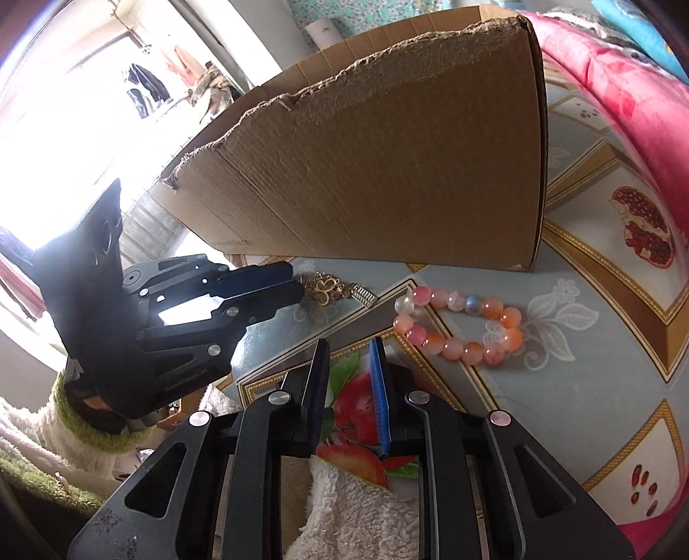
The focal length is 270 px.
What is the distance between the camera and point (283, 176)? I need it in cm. 11.3 cm.
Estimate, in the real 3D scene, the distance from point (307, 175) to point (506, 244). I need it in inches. 3.6 in.
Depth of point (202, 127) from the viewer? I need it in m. 1.525 m.
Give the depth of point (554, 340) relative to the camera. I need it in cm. 8.7 cm.
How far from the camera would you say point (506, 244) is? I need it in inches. 3.9 in.
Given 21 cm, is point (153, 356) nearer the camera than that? Yes.
